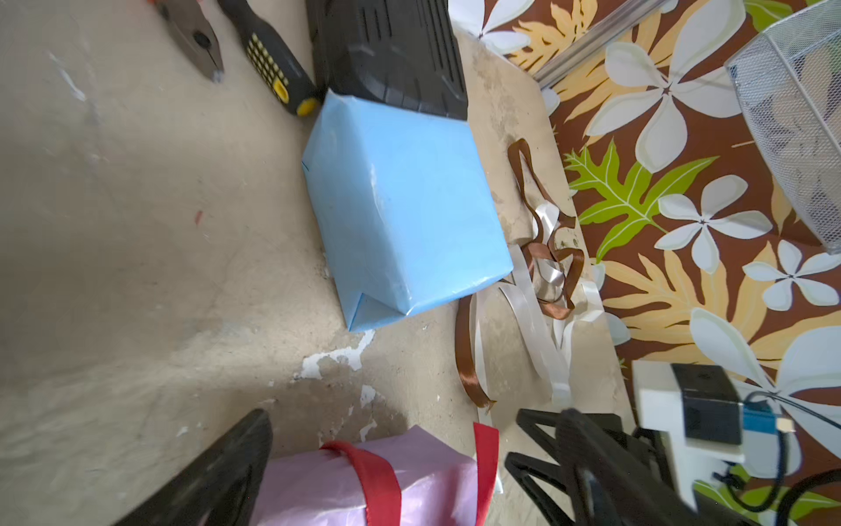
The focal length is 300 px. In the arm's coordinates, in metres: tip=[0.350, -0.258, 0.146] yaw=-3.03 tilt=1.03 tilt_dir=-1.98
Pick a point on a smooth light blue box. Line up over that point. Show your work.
Smooth light blue box: at (413, 238)
Spot straight below the gripper: (288, 405)
Gap right in the picture ≈ 0.038 m
Gap up in the picture ≈ 0.092 m
Picture right, in the arm's axes = (cos(yaw), sin(yaw)) = (cos(-3.03), sin(-3.03)) = (-0.994, -0.111)
Picture up, in the arm's axes = (-sin(yaw), cos(yaw)) = (0.111, -0.994)
Move = gap right × picture right + gap up × picture up = 0.038 × (-0.994, -0.111) + 0.092 × (0.111, -0.994) = (-0.028, -0.096) m
New position = tip + move = (0.350, -0.258) + (-0.028, -0.096) = (0.322, -0.354) m
Distance to move = √((-0.028)² + (-0.096)²) = 0.100 m
Already lined up (within 0.02 m)? 0.100 ≥ 0.02, so no
